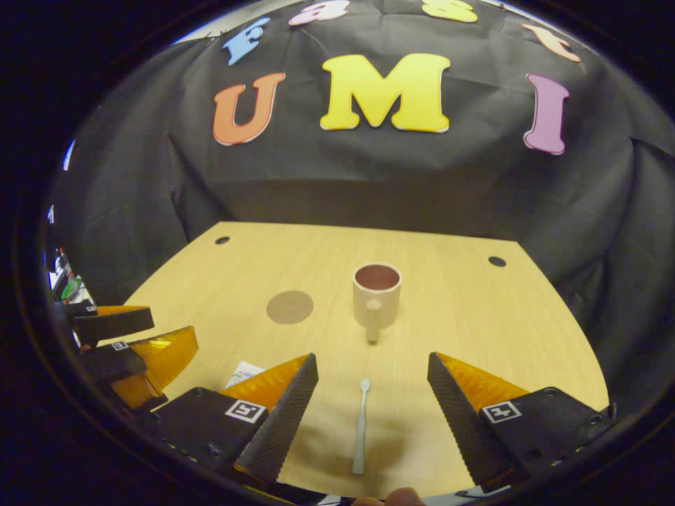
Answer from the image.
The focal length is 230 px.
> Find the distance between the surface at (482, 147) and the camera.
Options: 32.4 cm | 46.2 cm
46.2 cm
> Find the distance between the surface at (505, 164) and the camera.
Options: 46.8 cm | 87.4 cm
46.8 cm
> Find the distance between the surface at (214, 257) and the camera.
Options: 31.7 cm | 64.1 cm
64.1 cm
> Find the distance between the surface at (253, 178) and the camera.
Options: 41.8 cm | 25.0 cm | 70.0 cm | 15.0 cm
70.0 cm
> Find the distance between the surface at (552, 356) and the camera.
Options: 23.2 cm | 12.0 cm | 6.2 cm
23.2 cm
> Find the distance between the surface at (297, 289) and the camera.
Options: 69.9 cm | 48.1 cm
48.1 cm
